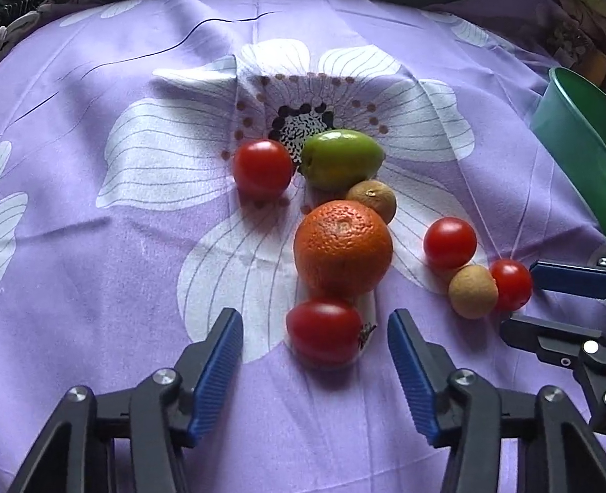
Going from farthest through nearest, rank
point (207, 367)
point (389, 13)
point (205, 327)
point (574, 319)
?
point (389, 13) → point (574, 319) → point (205, 327) → point (207, 367)

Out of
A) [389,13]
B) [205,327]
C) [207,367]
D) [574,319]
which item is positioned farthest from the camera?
[389,13]

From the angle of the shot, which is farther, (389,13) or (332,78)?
(389,13)

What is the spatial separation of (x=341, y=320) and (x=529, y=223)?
13.6 cm

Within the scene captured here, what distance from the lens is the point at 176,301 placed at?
0.112 meters

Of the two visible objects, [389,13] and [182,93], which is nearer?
[182,93]

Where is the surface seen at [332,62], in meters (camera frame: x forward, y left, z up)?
(0.200, -0.020, 0.133)

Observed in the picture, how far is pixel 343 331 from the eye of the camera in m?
0.114

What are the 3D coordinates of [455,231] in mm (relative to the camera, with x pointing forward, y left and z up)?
(143, -75, 7)

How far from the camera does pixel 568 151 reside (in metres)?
0.159

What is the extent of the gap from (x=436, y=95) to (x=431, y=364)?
0.606ft

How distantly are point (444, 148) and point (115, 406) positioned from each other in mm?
205

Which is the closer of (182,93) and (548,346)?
(548,346)

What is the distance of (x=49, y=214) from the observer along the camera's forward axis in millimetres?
130

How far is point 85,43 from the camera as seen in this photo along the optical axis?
23.2cm

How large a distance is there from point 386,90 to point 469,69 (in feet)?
0.591

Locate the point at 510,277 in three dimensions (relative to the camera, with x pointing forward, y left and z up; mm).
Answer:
(133, -103, -16)

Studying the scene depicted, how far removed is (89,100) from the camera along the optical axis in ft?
0.562

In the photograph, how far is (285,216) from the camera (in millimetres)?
162

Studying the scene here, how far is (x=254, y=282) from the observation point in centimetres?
13.5

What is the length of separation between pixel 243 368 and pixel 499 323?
128 millimetres

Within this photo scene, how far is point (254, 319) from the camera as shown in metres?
0.124

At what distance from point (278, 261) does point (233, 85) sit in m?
0.110
